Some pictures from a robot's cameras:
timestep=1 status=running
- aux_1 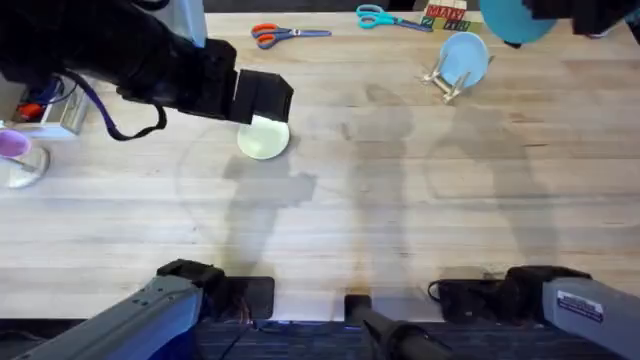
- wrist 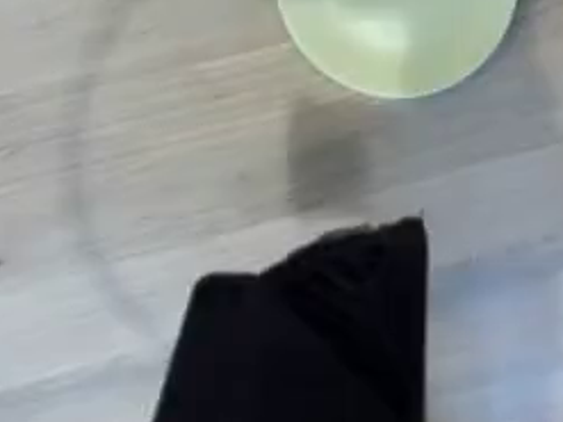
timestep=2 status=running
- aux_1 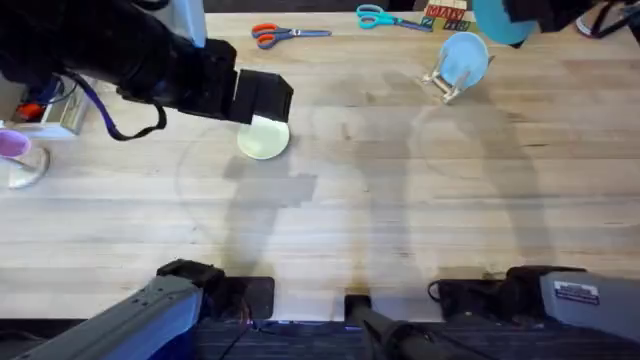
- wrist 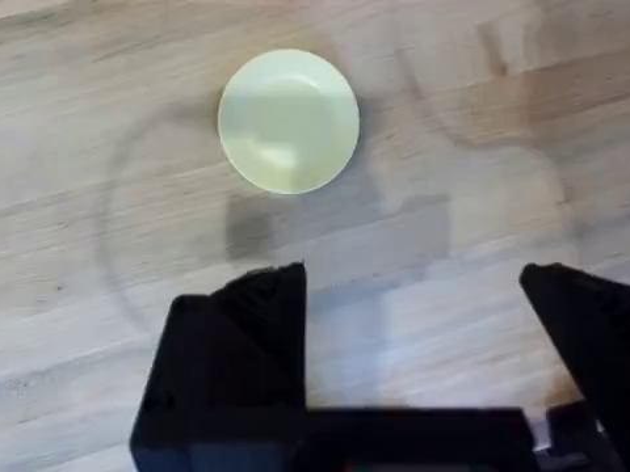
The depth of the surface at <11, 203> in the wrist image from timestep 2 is 384 mm.
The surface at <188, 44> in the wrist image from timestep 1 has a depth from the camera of 405 mm.
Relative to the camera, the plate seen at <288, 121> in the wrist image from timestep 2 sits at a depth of 393 mm.
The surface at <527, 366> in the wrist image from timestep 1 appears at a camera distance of 425 mm.
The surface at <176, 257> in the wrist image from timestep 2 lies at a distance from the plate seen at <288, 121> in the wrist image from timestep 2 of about 149 mm.
